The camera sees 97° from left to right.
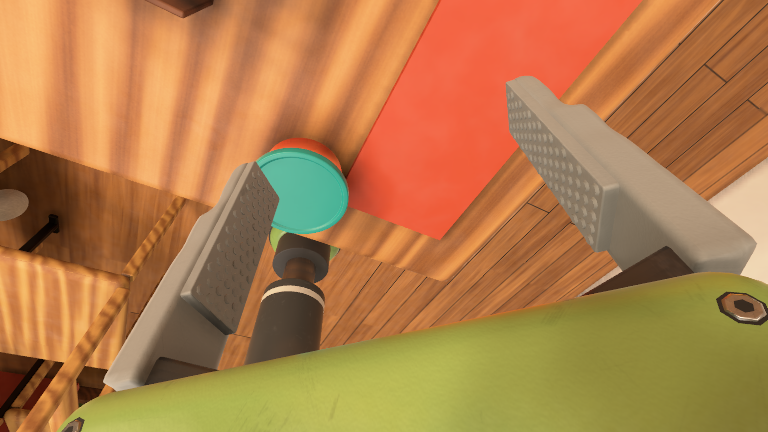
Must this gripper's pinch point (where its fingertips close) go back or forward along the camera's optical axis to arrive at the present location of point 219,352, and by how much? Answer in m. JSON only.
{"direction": "back", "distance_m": 0.042}

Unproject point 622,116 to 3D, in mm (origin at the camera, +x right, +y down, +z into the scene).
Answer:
(850, -355, 1214)

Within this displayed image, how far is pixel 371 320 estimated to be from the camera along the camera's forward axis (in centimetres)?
196.2

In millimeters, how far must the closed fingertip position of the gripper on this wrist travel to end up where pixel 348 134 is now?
228

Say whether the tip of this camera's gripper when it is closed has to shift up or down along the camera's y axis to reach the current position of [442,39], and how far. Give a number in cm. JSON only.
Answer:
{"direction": "up", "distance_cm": 12.5}

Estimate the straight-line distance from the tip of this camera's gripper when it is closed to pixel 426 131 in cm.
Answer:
22.1

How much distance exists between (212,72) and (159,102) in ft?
0.215

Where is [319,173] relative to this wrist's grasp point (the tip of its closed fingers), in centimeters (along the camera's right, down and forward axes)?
(-6.2, -1.3, 19.1)

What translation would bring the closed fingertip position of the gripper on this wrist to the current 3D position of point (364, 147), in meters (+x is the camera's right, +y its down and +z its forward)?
(-0.019, -0.044, 0.218)

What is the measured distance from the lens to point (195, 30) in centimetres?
29.4

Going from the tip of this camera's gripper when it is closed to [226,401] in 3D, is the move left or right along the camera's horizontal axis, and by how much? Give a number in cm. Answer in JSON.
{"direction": "left", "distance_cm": 2.1}

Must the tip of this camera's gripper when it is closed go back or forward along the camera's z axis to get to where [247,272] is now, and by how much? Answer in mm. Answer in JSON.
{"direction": "back", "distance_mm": 24}

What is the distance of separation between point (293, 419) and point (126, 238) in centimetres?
182.3

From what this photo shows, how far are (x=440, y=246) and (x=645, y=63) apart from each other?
0.969ft

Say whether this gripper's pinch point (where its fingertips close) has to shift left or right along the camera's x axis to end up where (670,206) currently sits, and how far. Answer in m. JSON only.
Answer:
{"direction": "right", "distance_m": 0.056}

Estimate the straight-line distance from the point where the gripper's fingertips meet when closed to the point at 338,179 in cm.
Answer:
19.9

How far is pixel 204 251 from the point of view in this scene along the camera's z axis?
0.105 meters

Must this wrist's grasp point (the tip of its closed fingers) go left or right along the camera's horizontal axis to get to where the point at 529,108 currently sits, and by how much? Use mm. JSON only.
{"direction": "right", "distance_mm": 48}

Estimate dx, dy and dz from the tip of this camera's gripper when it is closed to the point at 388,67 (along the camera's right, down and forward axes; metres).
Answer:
(0.006, -0.110, 0.176)

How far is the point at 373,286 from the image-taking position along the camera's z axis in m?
1.766
